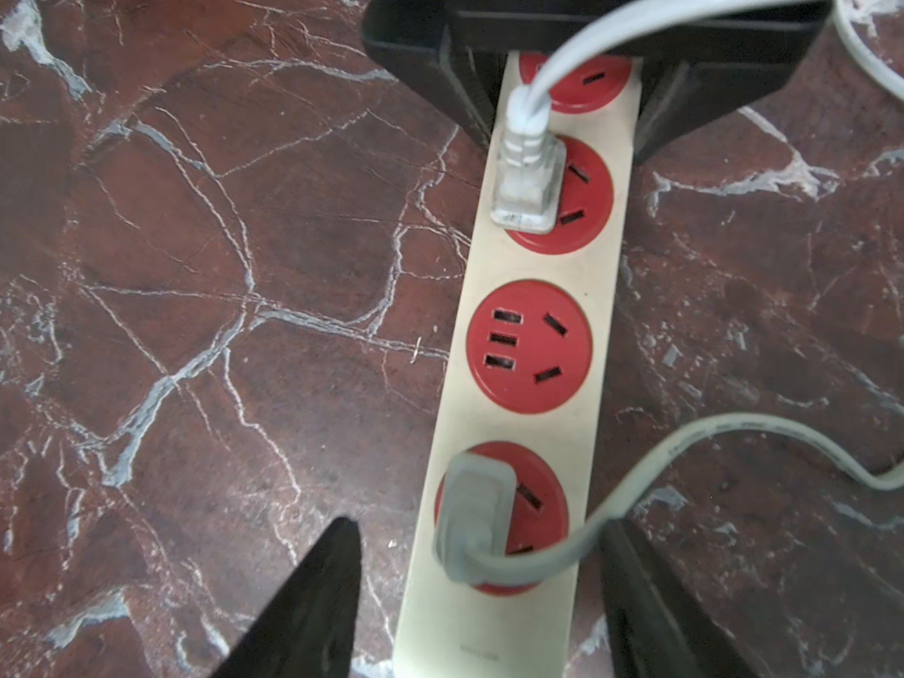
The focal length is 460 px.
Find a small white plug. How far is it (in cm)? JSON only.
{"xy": [477, 502], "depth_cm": 11.7}
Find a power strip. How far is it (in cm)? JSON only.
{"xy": [477, 643], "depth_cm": 12.2}
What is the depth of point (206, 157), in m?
0.197
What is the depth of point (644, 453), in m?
0.156
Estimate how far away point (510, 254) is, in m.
0.142
